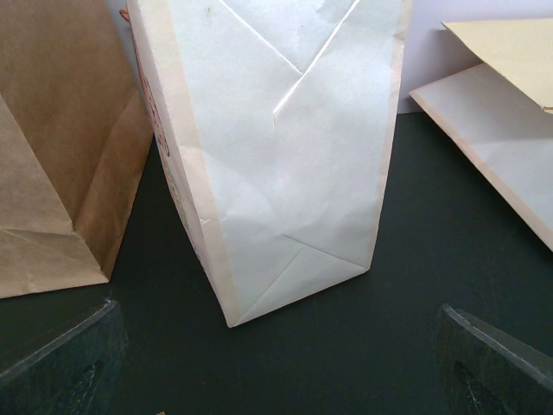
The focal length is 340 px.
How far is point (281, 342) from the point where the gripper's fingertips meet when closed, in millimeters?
130

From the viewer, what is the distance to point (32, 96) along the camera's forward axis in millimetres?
199

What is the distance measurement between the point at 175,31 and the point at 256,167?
6.4 cm

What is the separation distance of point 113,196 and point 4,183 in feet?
0.313

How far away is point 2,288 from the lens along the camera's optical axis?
0.257 meters

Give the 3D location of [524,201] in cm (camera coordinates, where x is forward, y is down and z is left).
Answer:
(27.2, -0.6, -20.1)

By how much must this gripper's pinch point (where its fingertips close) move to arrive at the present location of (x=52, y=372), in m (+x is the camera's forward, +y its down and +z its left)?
(-0.029, -0.001, 0.045)

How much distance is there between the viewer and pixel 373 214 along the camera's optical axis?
0.212 metres

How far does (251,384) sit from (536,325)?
180mm

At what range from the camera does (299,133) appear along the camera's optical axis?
0.157m

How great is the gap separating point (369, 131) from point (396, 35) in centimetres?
4.5

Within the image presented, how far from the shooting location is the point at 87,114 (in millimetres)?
273

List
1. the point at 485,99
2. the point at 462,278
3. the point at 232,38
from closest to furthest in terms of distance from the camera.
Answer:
the point at 232,38
the point at 462,278
the point at 485,99

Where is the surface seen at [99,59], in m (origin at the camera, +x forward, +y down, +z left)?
(0.317, -0.142, 0.168)

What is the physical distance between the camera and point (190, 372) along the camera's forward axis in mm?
205

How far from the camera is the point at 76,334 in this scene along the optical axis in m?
0.074

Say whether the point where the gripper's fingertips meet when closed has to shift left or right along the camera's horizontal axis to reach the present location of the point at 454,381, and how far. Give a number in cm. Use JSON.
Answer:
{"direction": "right", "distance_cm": 4.4}

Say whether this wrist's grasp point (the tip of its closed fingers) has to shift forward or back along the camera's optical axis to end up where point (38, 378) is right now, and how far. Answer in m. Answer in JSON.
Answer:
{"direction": "back", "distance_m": 0.033}

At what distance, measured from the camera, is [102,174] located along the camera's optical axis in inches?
11.09

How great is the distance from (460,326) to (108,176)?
291 mm

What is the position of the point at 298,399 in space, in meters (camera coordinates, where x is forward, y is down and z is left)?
(0.188, 0.106, -0.012)

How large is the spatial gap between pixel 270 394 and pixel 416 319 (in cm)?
10.4

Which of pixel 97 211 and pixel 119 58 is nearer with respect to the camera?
pixel 97 211

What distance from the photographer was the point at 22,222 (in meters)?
0.224

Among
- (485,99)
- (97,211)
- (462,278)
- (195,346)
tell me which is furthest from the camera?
(485,99)

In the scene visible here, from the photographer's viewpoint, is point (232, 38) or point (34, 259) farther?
point (34, 259)

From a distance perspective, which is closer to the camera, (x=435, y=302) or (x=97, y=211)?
(x=435, y=302)
